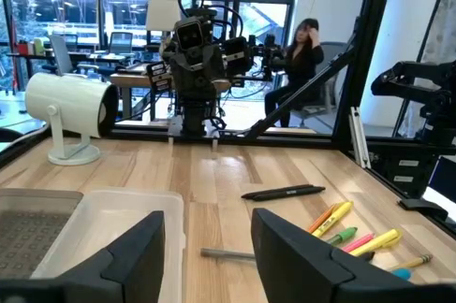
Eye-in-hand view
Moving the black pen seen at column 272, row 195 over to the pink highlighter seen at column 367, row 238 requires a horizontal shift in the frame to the right.
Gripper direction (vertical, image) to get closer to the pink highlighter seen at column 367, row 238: down.
